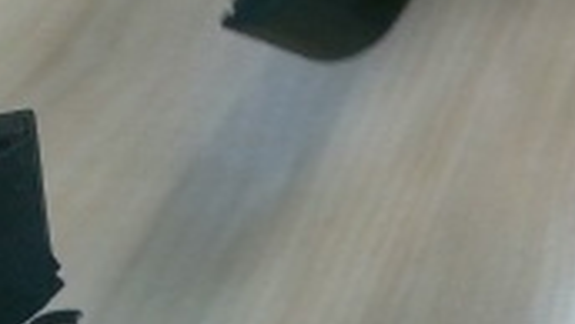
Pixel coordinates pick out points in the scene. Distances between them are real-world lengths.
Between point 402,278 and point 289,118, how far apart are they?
0.07 meters

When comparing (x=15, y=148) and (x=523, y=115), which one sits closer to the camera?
(x=15, y=148)

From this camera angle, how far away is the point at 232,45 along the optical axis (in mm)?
256

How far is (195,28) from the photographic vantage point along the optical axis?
261 millimetres

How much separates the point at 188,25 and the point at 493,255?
13.2cm

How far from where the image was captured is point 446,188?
22.5 cm

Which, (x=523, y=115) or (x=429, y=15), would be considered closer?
(x=523, y=115)

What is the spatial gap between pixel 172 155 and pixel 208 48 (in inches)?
1.70

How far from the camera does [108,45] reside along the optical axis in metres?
0.26

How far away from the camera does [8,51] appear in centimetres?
26.4

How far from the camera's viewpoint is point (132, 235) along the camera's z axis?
0.23 meters

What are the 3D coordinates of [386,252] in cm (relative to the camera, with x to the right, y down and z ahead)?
(3.0, 2.7, 21.8)

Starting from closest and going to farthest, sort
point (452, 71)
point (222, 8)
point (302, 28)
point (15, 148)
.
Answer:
point (15, 148)
point (302, 28)
point (452, 71)
point (222, 8)

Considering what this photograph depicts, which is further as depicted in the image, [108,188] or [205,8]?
[205,8]

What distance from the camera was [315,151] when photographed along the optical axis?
0.769ft

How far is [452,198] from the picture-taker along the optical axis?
0.22 m

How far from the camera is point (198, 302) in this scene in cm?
21.6

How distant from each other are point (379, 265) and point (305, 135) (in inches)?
1.96

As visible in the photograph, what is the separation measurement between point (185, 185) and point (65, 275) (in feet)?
0.15

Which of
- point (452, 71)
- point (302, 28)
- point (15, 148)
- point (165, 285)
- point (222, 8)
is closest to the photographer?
point (15, 148)

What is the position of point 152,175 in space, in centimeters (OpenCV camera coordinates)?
(-4.3, 0.4, 23.6)

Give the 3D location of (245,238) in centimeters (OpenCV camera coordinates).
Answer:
(-1.2, 2.3, 22.3)

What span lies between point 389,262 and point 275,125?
59 mm
